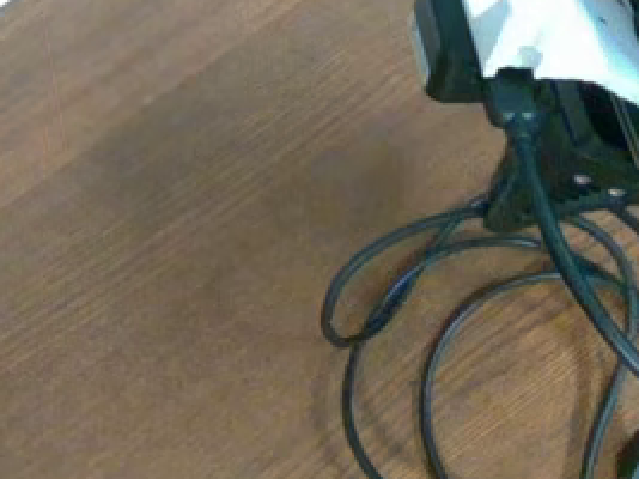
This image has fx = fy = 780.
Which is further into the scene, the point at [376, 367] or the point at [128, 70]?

The point at [128, 70]

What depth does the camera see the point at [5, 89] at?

54.7 centimeters

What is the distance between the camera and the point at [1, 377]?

46.4 centimeters

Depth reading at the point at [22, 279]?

48.7 centimeters

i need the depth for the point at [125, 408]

44.1 centimeters

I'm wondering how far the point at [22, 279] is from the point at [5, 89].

14.4 centimeters

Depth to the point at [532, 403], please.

39.9 centimeters

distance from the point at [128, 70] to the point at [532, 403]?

33.9 centimeters

